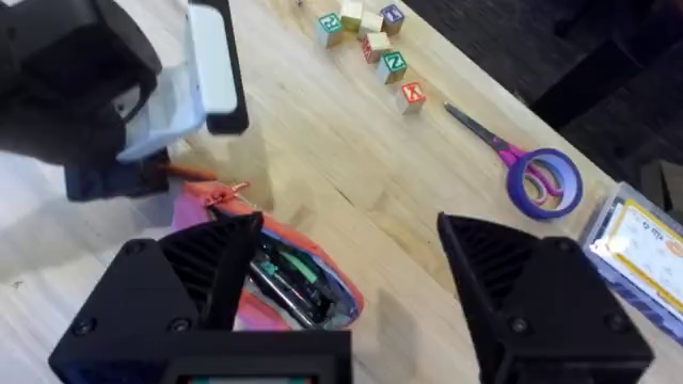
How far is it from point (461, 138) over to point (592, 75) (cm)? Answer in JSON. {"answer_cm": 106.3}
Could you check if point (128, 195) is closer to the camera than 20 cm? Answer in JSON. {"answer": false}
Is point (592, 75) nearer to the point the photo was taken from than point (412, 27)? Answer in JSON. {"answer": false}
